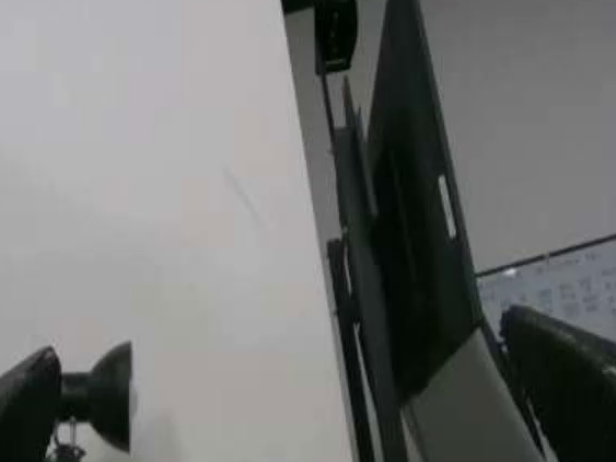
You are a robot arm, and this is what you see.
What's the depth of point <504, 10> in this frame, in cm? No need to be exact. ~383 cm
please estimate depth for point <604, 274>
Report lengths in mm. ~2929 mm
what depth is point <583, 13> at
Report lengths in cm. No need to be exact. ~379 cm
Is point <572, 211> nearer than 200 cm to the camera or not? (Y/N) N
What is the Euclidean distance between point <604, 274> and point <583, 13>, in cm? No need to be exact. ~151 cm
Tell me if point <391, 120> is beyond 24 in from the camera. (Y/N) Y
